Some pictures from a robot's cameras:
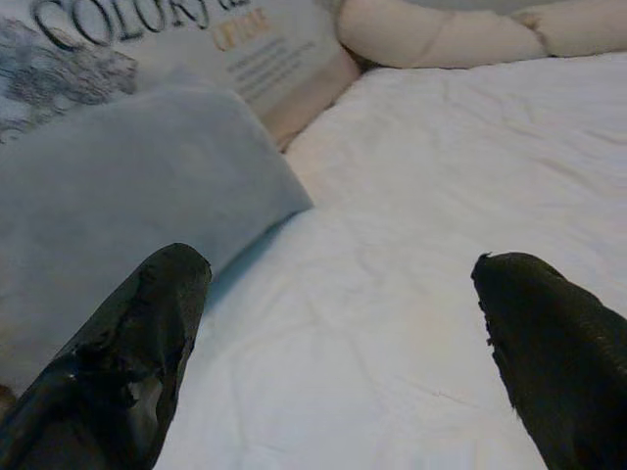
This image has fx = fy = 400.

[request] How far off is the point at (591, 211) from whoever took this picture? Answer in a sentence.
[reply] The camera is 0.465 m from the point at (591, 211).
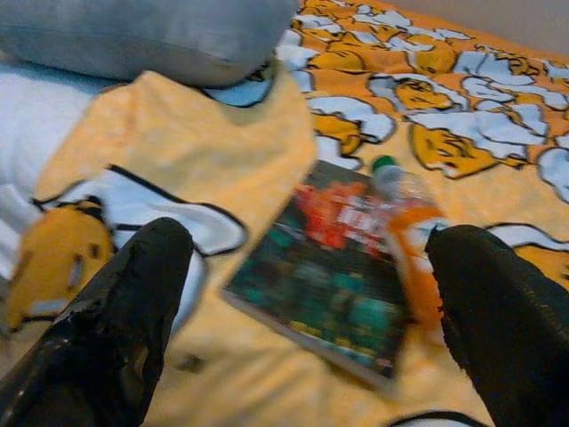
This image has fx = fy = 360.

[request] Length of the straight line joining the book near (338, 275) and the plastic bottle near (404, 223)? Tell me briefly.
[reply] Looks like 0.068 m.
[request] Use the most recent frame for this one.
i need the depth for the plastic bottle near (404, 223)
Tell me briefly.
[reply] Somewhere near 0.289 m.
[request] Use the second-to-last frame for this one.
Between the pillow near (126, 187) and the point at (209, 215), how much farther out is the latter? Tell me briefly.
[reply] Estimated 0.056 m.
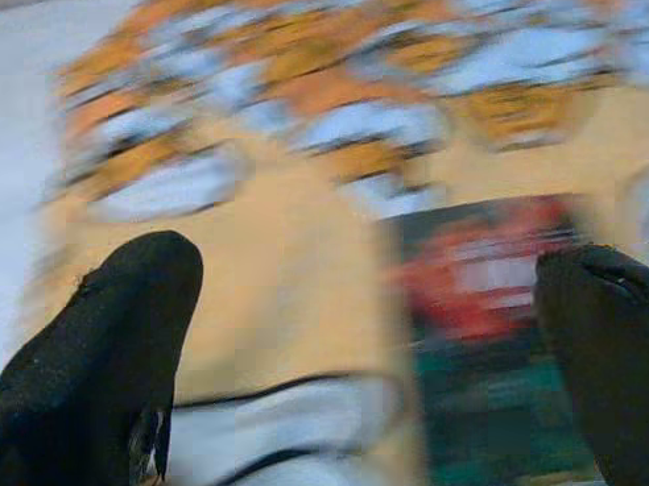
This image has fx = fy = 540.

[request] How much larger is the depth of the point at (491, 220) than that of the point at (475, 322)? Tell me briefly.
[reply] About 0.061 m further away.
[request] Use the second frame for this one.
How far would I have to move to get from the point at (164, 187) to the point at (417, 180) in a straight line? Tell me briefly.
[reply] Roughly 0.231 m in a straight line.
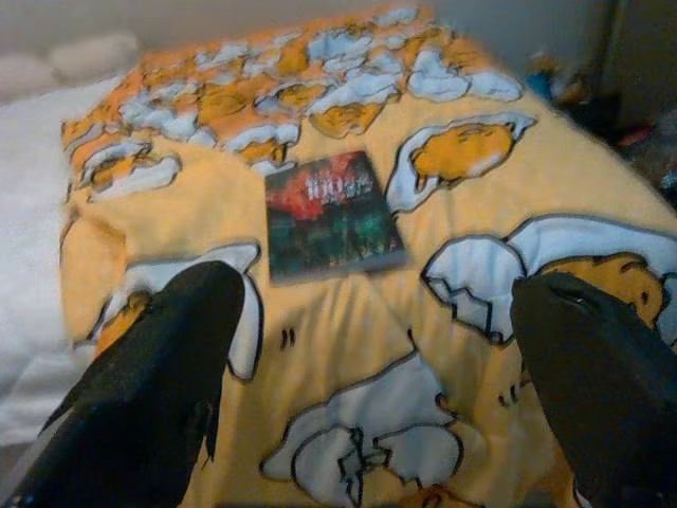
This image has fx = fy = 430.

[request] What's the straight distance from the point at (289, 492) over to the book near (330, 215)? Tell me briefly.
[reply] approx 0.311 m
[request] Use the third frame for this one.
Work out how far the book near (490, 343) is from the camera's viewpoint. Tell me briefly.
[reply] About 0.324 m.
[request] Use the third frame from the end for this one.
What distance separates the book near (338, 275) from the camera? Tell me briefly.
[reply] 0.298 m or so.
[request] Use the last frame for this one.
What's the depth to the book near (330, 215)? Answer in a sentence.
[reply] I'd estimate 0.489 m.
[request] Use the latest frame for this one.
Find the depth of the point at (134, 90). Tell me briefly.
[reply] Roughly 1.119 m from the viewpoint.
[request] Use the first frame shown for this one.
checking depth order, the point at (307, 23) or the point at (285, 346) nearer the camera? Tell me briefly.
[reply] The point at (285, 346), by the look of it.
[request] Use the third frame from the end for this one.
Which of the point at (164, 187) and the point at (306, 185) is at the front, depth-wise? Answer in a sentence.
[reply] The point at (164, 187) is nearer.
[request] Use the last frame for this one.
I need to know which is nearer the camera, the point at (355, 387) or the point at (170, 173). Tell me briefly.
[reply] Going with the point at (355, 387).
